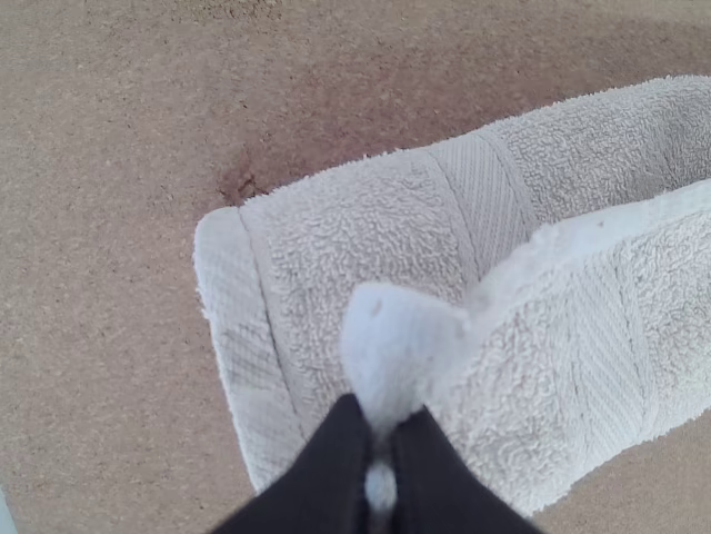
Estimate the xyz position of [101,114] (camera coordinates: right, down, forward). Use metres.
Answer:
(-0.093, -0.054, 0.177)

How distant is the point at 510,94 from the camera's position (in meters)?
0.195

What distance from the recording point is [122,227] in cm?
18.0

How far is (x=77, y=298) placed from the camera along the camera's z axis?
0.585ft

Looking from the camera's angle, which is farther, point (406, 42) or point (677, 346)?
point (406, 42)

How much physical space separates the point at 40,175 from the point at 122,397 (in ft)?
0.264

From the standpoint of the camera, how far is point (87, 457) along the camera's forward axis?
0.180 metres

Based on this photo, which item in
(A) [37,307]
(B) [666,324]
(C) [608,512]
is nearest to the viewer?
(B) [666,324]

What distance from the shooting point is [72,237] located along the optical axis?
0.177 meters

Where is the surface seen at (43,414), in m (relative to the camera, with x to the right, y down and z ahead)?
(-0.118, 0.047, 0.177)

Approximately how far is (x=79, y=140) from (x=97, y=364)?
0.244 feet

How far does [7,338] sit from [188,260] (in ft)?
0.250

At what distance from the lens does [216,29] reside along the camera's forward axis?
181 mm

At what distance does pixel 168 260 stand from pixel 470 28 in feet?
0.414

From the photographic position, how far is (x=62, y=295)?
0.583ft

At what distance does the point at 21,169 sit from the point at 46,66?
0.125ft

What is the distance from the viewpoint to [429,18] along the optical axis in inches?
7.51

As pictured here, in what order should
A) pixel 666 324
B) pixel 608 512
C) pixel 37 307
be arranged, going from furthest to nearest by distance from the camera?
pixel 608 512 > pixel 37 307 > pixel 666 324

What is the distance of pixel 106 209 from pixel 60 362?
2.12 inches

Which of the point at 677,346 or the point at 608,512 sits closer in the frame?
the point at 677,346

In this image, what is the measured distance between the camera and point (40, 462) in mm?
177

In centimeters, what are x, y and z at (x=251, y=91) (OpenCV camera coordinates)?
(-4.2, -5.9, 18.4)
